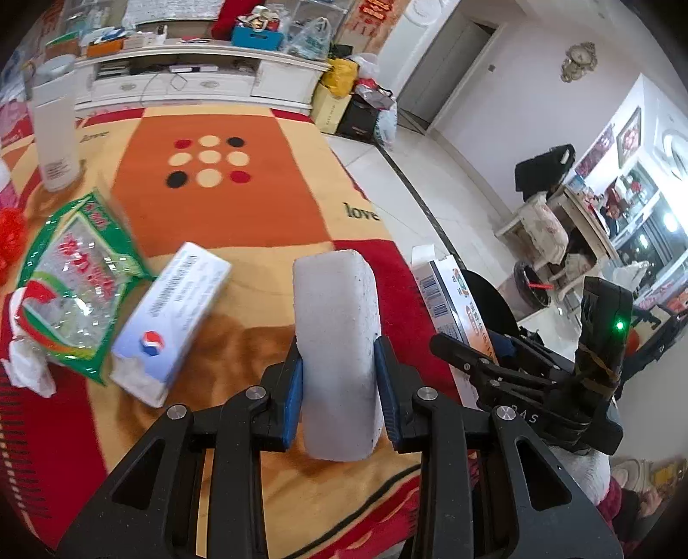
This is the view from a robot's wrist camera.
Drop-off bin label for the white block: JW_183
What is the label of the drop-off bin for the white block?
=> JW_183
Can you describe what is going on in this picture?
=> A black gripper is holding a white block in a cluttered room. Packaging and a bottle are spread out nearby, and another black gripper device with a green light is on the right. Furniture and bags can be seen in the background.
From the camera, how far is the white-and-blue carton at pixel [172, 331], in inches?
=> about 6.0 in
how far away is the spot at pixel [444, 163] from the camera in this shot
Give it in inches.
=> about 92.9 in
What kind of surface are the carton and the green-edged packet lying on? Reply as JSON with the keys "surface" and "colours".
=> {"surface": "patterned fabric cover", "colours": ["orange", "yellow", "red"]}
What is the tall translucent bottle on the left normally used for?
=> Holding liquid
